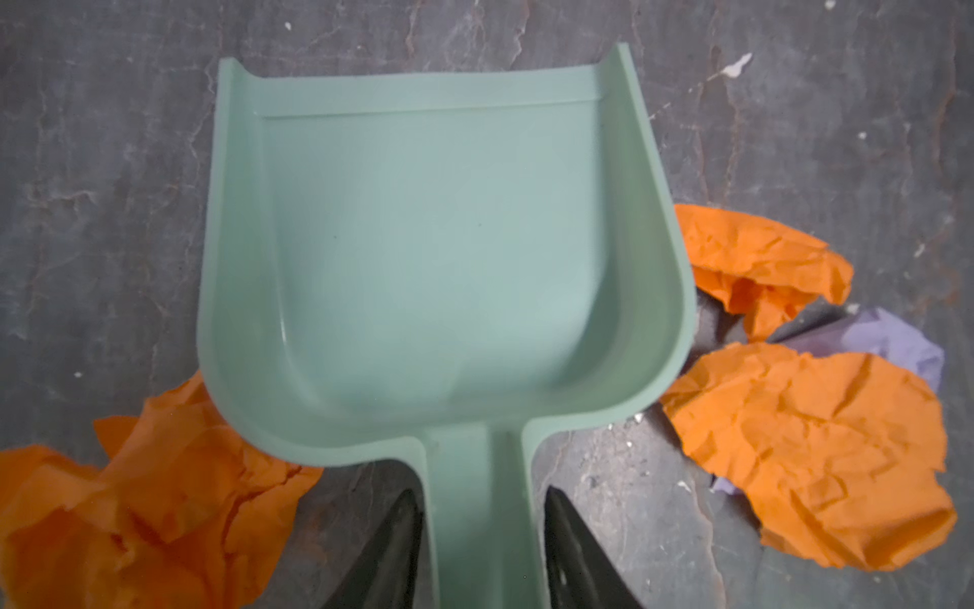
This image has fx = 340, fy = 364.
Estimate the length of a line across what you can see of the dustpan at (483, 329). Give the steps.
Actual size: about 13.7 cm
Edge pixels: (197, 340), (694, 322)
Size in pixels = sqrt((694 - 197)^2 + (340 - 322)^2) = 497 px
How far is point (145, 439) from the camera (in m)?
0.095
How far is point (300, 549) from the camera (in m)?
0.111
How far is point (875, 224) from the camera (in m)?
0.139
